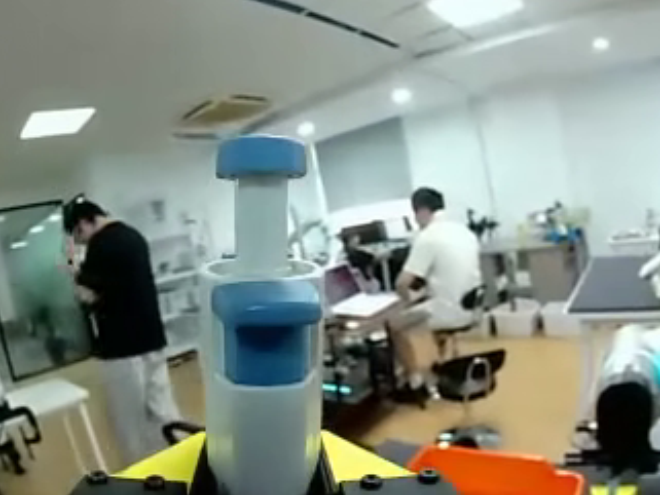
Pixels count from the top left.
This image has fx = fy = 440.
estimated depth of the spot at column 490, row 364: 185 centimeters.
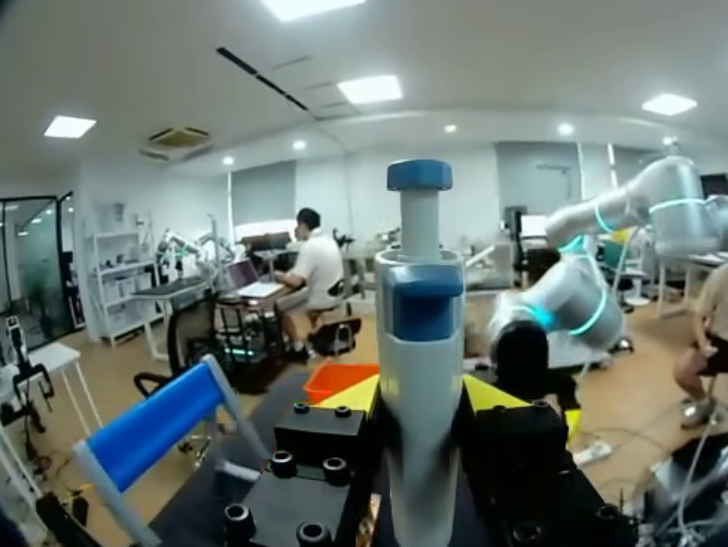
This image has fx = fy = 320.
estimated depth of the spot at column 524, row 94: 291 centimeters.
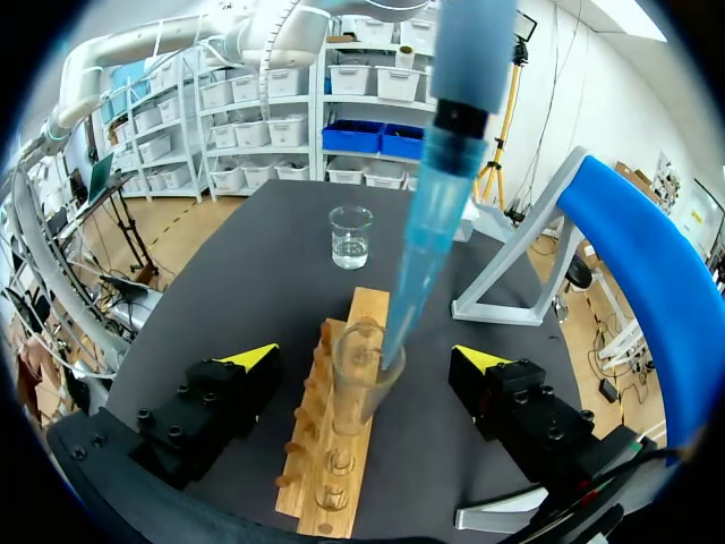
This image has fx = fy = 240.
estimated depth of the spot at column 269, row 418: 20 centimeters.
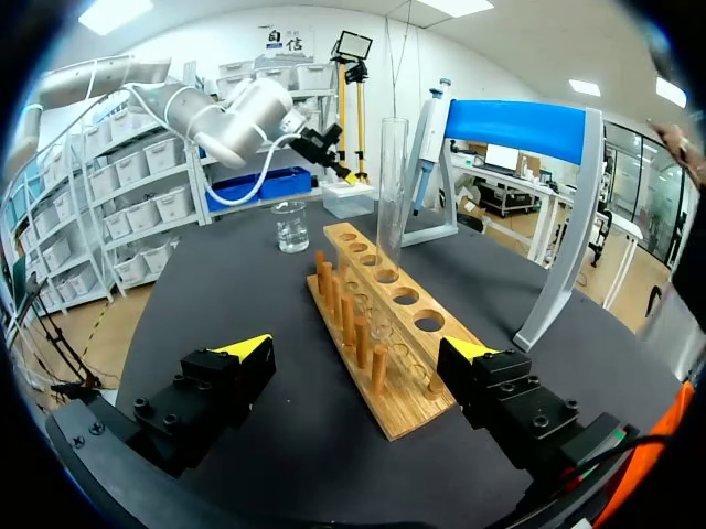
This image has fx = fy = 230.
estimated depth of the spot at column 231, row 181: 184 centimeters.
